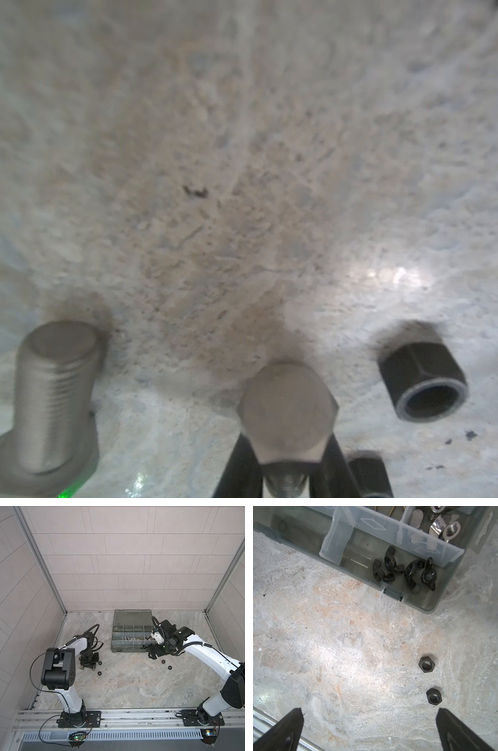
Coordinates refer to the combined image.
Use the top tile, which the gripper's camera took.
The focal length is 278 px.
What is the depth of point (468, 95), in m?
0.05
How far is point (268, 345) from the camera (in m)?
0.08
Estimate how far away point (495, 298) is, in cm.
7.5
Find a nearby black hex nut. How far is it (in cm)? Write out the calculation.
Pixel: (423, 384)
Opposite edges: (410, 343), (440, 418)
Apparent span = √((440 − 410)² + (418 − 343)²) = 81 px
Real span ≈ 2.3 cm
Depth = focal length × real span ÷ apparent span = 278 × 2.3 ÷ 81 = 7.9 cm
